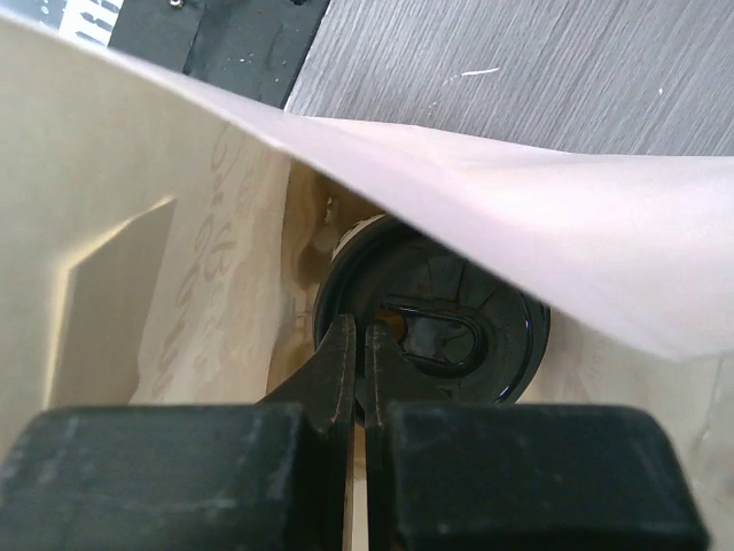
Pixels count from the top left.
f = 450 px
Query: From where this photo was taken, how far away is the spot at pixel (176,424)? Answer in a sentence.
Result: Seen from the camera, the spot at pixel (176,424) lies at a depth of 0.034 meters.
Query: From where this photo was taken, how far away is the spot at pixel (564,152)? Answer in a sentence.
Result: Seen from the camera, the spot at pixel (564,152) lies at a depth of 0.301 meters.
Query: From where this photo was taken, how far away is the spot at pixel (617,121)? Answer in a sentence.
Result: Seen from the camera, the spot at pixel (617,121) lies at a depth of 0.298 meters.
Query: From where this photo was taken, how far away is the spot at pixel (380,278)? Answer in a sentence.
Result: Seen from the camera, the spot at pixel (380,278) lies at a depth of 0.154 meters.
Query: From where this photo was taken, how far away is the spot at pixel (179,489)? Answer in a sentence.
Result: Seen from the camera, the spot at pixel (179,489) lies at a depth of 0.031 meters.
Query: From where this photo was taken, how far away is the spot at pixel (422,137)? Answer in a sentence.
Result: Seen from the camera, the spot at pixel (422,137) lies at a depth of 0.285 meters.
